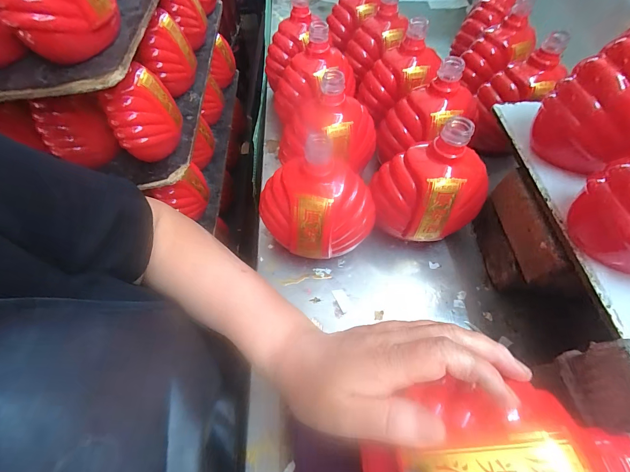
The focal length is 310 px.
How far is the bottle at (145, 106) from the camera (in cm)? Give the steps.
Endpoints: (117, 83), (171, 153)
Physical size ≈ 13.5 cm
Apparent size = √((171 - 117)² + (153 - 83)²) = 88 px
Distance = focal length × physical size / apparent size = 310 × 13.5 / 88 = 47.6 cm
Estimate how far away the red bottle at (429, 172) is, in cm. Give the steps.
Endpoints: (376, 225), (480, 157)
Physical size ≈ 14.4 cm
Apparent size = √((480 - 376)² + (225 - 157)²) = 124 px
Distance = focal length × physical size / apparent size = 310 × 14.4 / 124 = 36.0 cm
